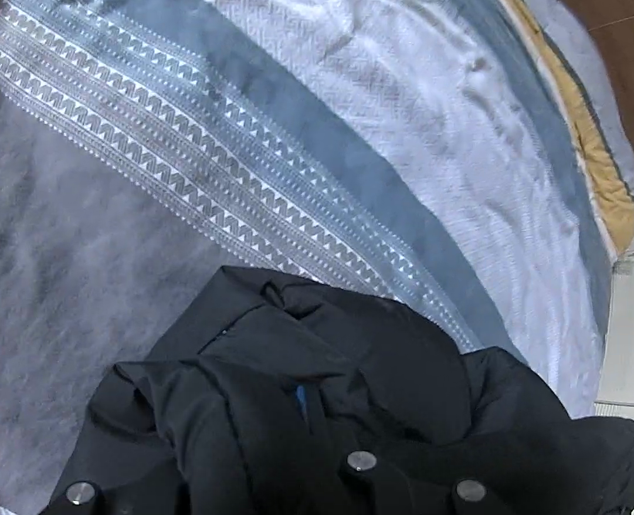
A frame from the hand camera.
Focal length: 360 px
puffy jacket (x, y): (336, 373)
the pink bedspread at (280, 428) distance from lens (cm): Not found.
